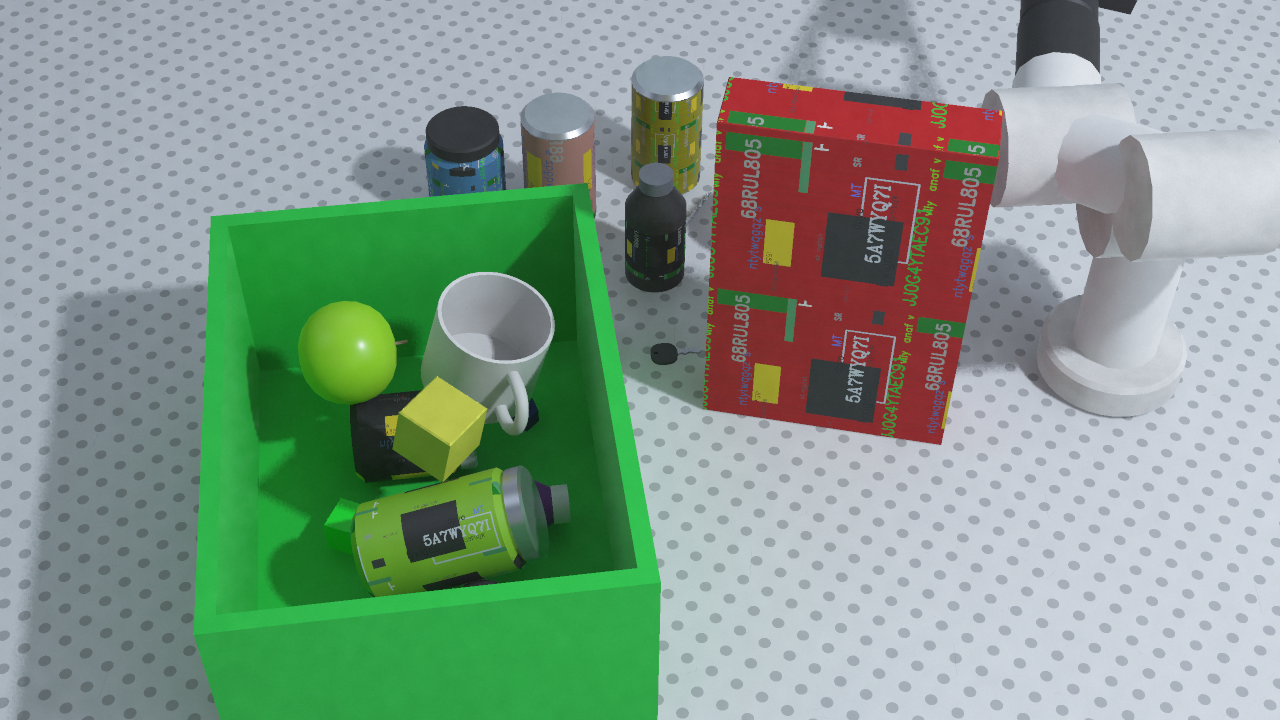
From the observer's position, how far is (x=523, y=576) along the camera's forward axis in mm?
1345

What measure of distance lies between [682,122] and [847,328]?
0.316 meters

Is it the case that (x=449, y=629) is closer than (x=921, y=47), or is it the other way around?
(x=449, y=629)

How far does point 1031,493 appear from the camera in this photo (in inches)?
55.45

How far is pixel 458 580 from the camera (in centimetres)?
126.5

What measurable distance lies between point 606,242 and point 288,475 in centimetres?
38.0

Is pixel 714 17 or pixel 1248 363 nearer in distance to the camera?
pixel 1248 363

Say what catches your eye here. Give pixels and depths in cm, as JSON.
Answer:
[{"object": "can", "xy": [667, 118], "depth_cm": 157.8}, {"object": "jar", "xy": [464, 152], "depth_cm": 154.9}]

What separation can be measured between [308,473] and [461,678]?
300mm

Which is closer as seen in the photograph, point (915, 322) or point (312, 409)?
point (915, 322)

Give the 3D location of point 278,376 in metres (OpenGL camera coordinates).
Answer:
(-0.308, -0.014, -1.488)

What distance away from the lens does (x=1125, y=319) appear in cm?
141.4

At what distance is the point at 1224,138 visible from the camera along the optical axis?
1.255m

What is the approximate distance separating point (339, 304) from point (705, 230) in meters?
0.407

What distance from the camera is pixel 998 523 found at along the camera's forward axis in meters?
1.387

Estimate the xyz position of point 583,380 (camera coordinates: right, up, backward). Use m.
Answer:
(-0.048, -0.017, -1.487)

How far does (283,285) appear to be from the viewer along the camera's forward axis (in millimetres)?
1424

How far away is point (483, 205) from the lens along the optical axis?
1392mm
